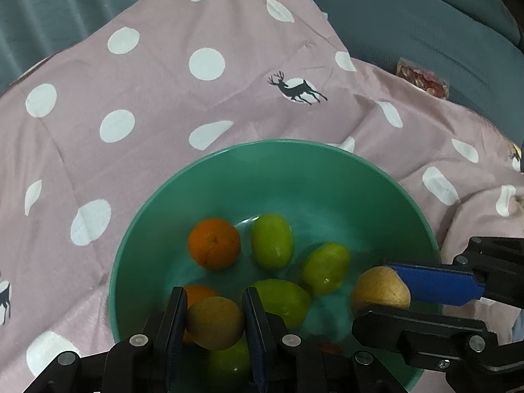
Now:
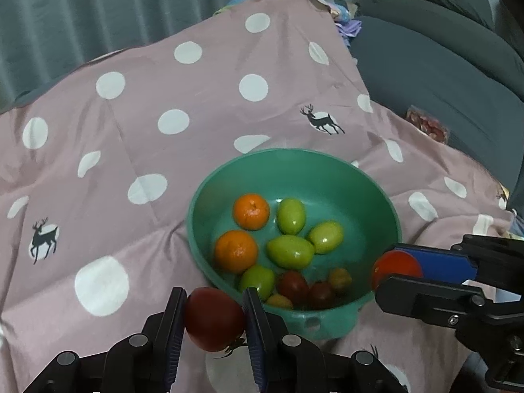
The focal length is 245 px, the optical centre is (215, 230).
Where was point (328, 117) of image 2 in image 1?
[304, 83]
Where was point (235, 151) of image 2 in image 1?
[192, 149]
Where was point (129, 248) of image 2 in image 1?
[69, 319]
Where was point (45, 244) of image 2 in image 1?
[2, 307]
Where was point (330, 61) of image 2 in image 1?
[295, 18]
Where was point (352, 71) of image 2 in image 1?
[323, 27]
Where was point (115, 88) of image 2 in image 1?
[47, 103]
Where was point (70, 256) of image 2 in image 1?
[23, 321]
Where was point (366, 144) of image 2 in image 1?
[355, 111]
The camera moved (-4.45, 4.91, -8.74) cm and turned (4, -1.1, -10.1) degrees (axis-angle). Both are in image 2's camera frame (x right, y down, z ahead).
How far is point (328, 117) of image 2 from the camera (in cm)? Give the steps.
Match in image 1: (304, 83)
Lens distortion: too large to triangulate
Depth ≈ 47.1 cm
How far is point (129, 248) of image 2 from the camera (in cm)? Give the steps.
Match in image 1: (69, 319)
Lens distortion: too large to triangulate
Depth ≈ 27.0 cm
